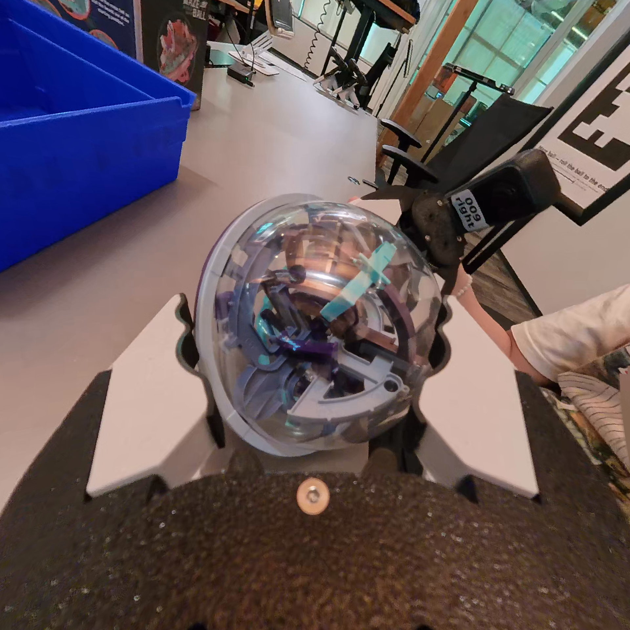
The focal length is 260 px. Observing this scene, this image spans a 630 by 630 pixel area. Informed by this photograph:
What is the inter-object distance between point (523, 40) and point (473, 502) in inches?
289.55

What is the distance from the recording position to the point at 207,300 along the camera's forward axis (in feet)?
0.378

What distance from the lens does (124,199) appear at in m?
0.282

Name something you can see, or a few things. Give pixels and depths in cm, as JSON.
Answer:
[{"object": "table", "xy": [272, 136], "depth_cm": 63.5}, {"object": "blue bin", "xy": [85, 153], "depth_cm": 20.9}]

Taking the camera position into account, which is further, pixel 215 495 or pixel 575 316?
pixel 575 316

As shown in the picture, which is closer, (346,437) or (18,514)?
(18,514)

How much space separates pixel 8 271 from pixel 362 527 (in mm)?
296

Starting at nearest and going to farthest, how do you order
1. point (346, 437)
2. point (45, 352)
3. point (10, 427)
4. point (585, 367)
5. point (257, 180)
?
1. point (346, 437)
2. point (10, 427)
3. point (45, 352)
4. point (585, 367)
5. point (257, 180)

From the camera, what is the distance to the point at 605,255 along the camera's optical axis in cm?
234.0

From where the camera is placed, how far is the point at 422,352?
128 millimetres

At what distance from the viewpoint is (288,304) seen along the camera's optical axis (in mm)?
118

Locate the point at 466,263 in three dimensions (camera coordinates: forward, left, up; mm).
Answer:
(832, -478, 161)

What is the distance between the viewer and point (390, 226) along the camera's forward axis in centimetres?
14.9

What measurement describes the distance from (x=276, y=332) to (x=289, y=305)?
0.044 ft

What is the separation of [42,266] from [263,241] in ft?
0.710

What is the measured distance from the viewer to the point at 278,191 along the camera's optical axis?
0.468 metres

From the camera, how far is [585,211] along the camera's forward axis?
1.702 ft

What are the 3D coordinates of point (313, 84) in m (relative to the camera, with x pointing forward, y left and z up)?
(1.398, 0.006, 1.219)
